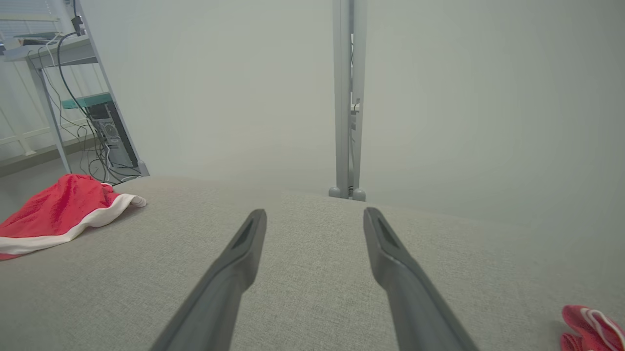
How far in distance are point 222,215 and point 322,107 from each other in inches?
15.93

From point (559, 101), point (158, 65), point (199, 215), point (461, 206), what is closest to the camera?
point (199, 215)

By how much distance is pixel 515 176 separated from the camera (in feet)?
1.754

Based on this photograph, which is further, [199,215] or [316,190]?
[316,190]

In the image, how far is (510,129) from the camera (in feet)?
1.642

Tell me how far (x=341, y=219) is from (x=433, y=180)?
1.212 ft

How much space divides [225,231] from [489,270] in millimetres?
341

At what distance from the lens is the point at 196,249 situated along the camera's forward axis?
32.3 centimetres

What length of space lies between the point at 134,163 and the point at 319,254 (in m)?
1.888

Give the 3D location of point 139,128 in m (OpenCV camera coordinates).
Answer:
(-0.722, -0.276, 0.993)

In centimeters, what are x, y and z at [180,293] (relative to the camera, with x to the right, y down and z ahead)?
(-14.4, 10.8, 26.1)

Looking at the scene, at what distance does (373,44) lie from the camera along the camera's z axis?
0.534m

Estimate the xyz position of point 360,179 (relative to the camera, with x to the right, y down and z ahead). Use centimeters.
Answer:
(14.1, -4.4, 71.1)

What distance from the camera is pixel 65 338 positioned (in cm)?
22.6

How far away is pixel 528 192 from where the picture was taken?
538mm

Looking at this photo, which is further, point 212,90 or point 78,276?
point 212,90

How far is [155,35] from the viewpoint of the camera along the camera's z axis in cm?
74.6

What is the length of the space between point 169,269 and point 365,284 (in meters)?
0.236

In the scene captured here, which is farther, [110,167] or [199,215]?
[110,167]

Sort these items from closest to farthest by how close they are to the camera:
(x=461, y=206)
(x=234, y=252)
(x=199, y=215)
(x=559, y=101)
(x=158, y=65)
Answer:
(x=234, y=252) → (x=199, y=215) → (x=559, y=101) → (x=461, y=206) → (x=158, y=65)

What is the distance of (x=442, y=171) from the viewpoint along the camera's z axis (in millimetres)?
600

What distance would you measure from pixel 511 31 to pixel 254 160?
718 mm

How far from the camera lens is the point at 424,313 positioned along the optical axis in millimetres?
63
